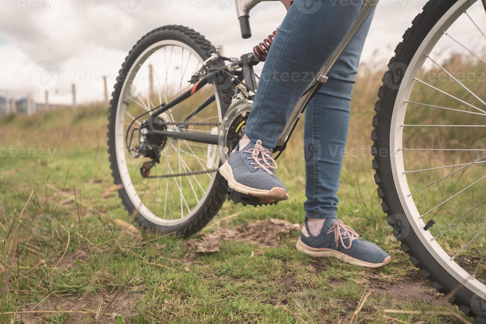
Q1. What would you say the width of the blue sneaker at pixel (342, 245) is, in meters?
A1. 0.10 m, roughly.

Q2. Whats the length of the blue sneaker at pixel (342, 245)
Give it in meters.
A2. Somewhere around 0.26 m.

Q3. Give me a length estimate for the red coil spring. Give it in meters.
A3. 0.10 m, roughly.

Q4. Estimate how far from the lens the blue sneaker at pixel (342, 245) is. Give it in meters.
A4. 1.37 m.

